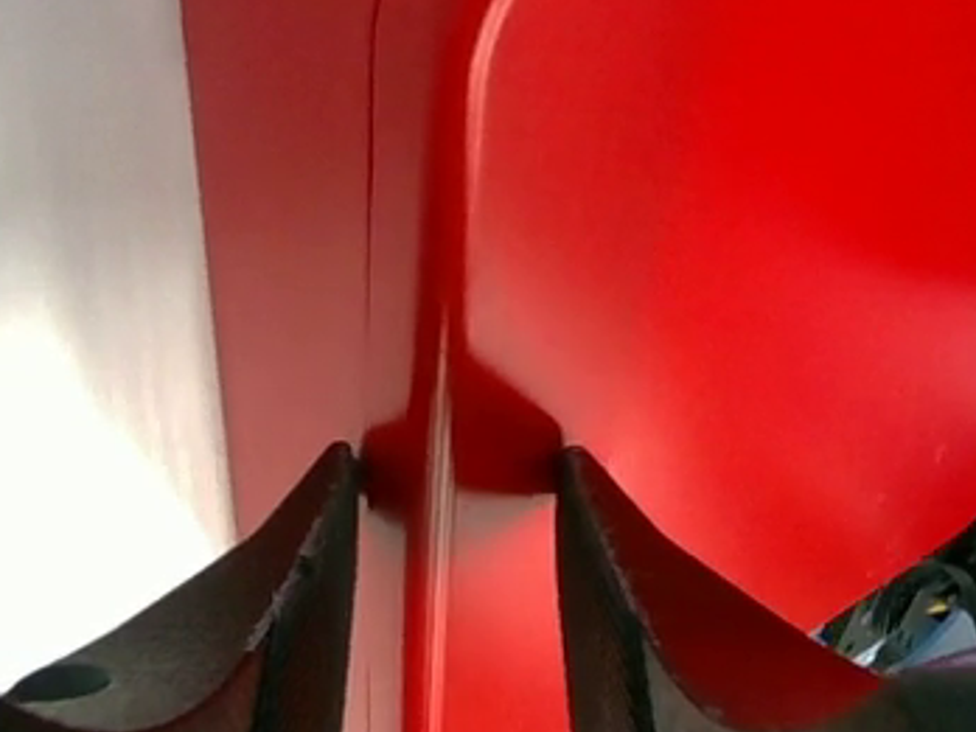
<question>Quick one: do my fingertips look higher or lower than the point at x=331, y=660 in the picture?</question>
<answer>higher</answer>
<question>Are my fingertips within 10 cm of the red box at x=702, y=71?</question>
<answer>yes</answer>
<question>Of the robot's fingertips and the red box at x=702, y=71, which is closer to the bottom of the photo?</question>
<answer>the robot's fingertips</answer>
